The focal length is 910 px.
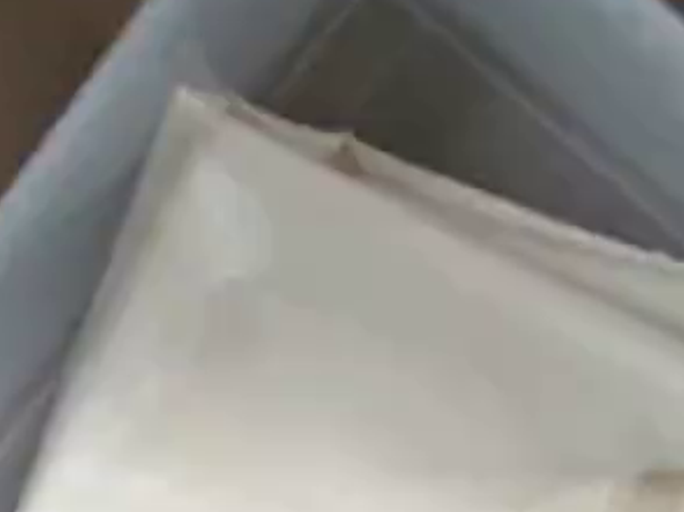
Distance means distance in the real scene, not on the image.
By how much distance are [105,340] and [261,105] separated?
98 mm

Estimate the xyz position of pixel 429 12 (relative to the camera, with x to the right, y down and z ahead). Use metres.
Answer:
(0.027, -0.074, 0.283)

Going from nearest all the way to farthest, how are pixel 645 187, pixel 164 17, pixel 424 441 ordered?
pixel 164 17, pixel 424 441, pixel 645 187

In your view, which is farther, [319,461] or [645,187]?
[645,187]

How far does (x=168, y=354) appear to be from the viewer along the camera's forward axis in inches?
9.14

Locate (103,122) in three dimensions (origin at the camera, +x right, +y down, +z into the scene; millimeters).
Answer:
(-56, -31, 212)

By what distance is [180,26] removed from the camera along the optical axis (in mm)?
212

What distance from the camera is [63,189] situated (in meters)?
0.217

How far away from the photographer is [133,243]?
0.234m

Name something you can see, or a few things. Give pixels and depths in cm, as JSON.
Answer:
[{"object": "tablecloth", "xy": [364, 510], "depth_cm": 22.7}]

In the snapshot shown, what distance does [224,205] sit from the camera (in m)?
0.226

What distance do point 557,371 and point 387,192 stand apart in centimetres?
5.9

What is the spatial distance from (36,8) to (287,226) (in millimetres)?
133

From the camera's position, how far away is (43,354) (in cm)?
29.1

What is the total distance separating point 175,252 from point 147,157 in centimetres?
3.1

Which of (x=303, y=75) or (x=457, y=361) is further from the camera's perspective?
(x=303, y=75)

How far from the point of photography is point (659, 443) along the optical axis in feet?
0.695

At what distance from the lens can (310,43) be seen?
11.42 inches
